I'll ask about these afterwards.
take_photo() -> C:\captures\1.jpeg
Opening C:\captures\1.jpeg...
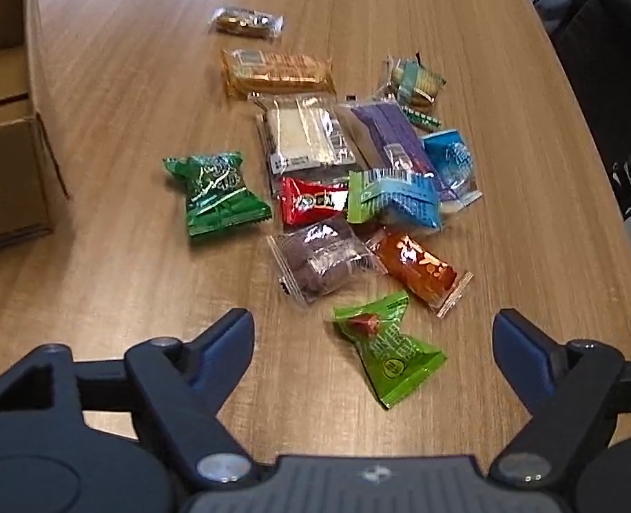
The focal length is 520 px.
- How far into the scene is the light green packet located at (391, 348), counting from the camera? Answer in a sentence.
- In camera coordinates, the light green packet located at (391, 348) has a depth of 289 mm.
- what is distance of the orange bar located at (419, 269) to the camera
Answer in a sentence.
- The orange bar located at (419, 269) appears at a camera distance of 330 mm.
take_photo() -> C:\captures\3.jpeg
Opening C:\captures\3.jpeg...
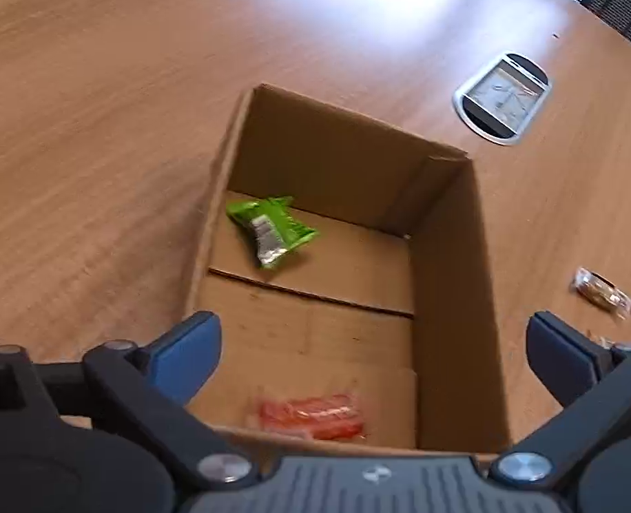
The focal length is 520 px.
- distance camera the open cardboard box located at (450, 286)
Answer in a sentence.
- The depth at the open cardboard box located at (450, 286) is 318 mm.
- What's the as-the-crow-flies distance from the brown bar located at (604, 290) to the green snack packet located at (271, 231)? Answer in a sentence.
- The direct distance between the brown bar located at (604, 290) and the green snack packet located at (271, 231) works out to 312 mm.
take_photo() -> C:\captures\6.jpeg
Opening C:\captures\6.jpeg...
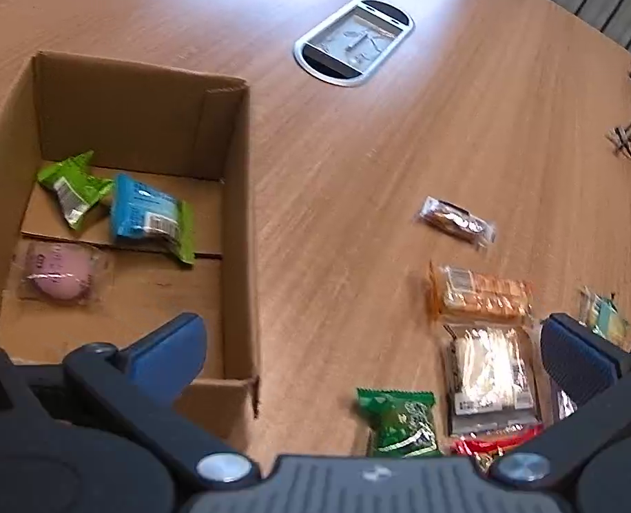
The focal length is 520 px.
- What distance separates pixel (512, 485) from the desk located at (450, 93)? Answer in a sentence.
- Measured in 3D, the distance from pixel (512, 485) to the desk located at (450, 93) is 583 mm.
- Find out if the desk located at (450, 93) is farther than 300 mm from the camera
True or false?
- true
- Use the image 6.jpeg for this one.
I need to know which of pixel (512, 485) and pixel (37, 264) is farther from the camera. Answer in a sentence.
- Of pixel (512, 485) and pixel (37, 264), the more distant from the viewpoint is pixel (37, 264).
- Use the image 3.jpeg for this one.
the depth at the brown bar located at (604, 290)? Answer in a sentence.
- The depth at the brown bar located at (604, 290) is 422 mm.
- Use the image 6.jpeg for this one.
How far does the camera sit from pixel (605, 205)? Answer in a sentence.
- The photo places pixel (605, 205) at a depth of 547 mm.
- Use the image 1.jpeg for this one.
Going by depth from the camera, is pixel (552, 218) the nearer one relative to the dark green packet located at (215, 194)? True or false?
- false
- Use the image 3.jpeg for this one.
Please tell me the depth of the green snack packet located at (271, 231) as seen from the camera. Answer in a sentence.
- The distance between the lens and the green snack packet located at (271, 231) is 329 mm.
